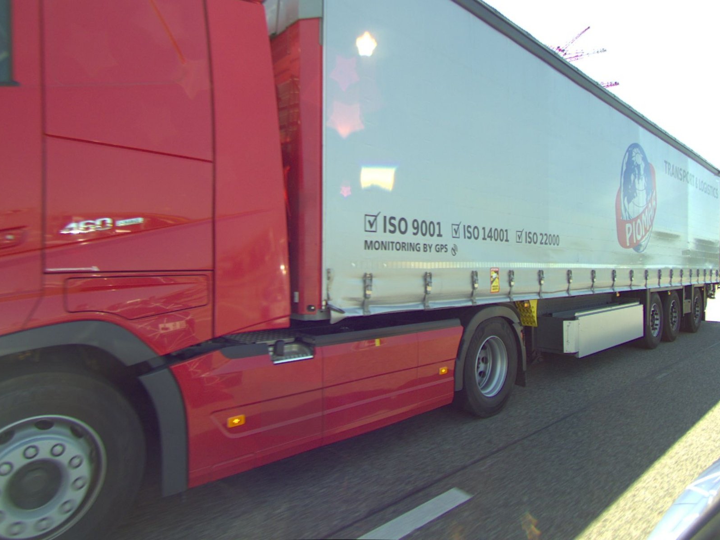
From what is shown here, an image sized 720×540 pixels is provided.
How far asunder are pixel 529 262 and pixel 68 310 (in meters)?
4.34

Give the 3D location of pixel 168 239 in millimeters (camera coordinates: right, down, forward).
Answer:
(-1025, -158, 2350)

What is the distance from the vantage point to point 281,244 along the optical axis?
2883mm

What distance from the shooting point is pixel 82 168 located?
2072 millimetres

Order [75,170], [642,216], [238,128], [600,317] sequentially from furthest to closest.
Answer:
[642,216]
[600,317]
[238,128]
[75,170]

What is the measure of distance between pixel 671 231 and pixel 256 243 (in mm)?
8984

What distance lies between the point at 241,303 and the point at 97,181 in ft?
3.18

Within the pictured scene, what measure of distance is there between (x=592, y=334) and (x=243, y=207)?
18.1 ft

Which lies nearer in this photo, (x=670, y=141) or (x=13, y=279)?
(x=13, y=279)

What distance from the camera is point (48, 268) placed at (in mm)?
2006

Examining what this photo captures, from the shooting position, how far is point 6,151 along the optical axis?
186 centimetres

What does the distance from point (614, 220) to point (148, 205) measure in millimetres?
6634

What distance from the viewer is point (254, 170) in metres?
2.71

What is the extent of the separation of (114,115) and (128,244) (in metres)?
0.71

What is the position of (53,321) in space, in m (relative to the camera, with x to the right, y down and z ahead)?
(-1.42, 0.23, 2.02)

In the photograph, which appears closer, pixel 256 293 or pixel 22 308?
pixel 22 308

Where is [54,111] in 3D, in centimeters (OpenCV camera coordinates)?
(-154, -77, 218)

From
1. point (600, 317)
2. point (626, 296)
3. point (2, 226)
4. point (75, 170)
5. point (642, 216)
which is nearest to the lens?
point (2, 226)

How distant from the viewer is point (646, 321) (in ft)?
25.8

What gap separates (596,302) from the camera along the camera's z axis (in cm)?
753

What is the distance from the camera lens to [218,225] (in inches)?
100.0

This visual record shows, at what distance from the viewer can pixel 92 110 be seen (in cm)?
226

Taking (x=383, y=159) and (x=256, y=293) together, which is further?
(x=383, y=159)
